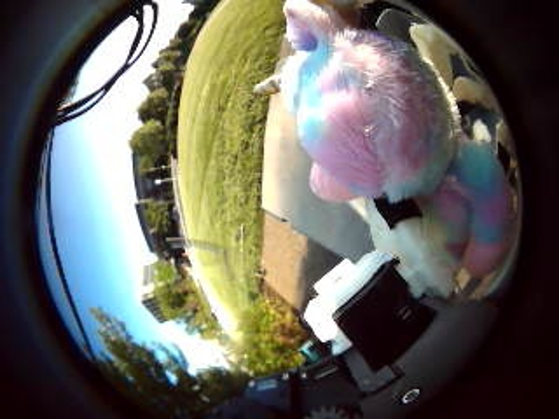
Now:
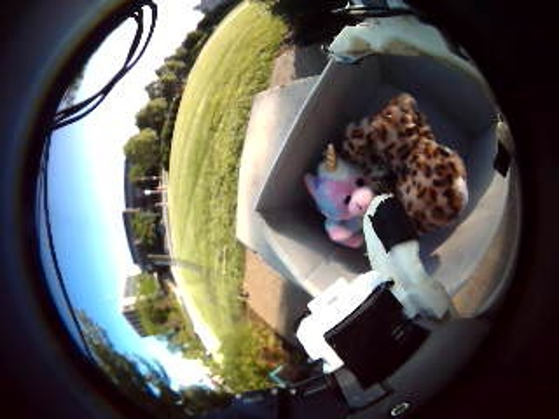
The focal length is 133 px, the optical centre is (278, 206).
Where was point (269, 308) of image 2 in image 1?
[287, 283]
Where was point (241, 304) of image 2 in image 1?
[259, 281]
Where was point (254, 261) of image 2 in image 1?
[272, 236]
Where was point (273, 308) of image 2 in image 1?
[291, 283]
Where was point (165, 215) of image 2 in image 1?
[177, 202]
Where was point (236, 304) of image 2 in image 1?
[254, 282]
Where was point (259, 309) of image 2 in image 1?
[276, 286]
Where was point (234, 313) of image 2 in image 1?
[252, 291]
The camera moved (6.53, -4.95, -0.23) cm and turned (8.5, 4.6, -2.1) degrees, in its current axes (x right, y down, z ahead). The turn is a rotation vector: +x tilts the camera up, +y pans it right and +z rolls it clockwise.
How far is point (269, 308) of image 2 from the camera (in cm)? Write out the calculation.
Same point in image 1: (287, 283)
Lens distortion: too large to triangulate
Depth by eye ≈ 133.1 cm
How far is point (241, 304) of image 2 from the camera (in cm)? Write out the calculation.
Same point in image 1: (259, 281)
Lens distortion: too large to triangulate
Depth by eye ≈ 180.1 cm
